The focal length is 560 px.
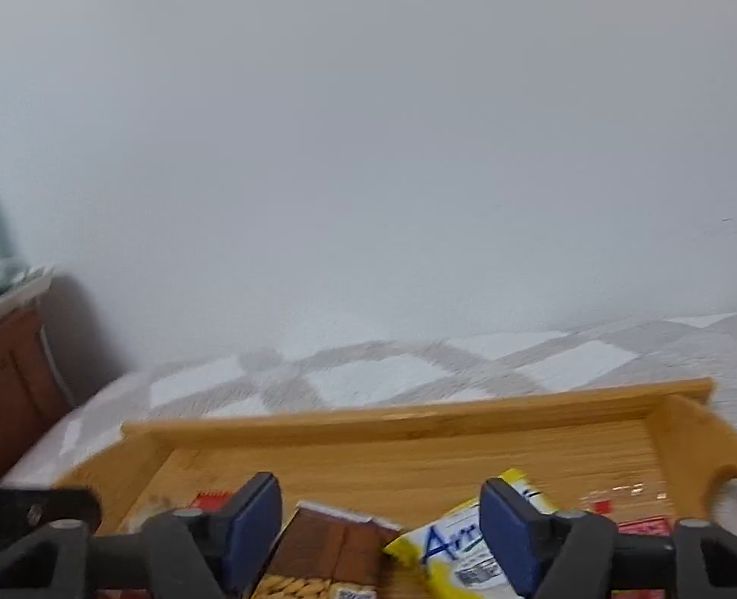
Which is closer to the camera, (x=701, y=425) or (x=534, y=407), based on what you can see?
(x=701, y=425)

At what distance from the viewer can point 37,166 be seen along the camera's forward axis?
54.4cm

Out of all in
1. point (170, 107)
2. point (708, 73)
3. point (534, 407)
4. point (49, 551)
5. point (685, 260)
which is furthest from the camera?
point (170, 107)

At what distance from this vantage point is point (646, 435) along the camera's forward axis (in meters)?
0.266

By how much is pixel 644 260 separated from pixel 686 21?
220 mm

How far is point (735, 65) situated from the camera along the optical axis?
0.382 metres

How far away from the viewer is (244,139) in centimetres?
49.6

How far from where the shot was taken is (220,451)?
341 millimetres

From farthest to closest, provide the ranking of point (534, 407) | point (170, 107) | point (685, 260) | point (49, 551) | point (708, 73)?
1. point (170, 107)
2. point (685, 260)
3. point (708, 73)
4. point (534, 407)
5. point (49, 551)

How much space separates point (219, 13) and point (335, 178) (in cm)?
19.0

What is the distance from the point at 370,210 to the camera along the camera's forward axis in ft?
1.638

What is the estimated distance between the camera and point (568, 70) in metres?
0.420

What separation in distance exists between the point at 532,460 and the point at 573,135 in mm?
292

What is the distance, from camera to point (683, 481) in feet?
0.722

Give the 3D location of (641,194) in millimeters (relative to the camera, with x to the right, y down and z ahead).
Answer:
(236, -95, 445)

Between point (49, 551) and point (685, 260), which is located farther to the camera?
point (685, 260)

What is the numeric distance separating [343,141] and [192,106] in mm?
150

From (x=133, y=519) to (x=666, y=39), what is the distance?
20.73 inches

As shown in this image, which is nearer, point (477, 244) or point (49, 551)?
point (49, 551)

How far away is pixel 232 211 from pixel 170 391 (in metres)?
0.178

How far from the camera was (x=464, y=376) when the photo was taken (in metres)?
0.409

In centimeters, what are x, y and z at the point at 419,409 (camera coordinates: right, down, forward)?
(2.9, 6.2, 31.6)

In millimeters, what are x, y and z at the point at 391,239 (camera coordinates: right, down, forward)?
(20, -54, 506)
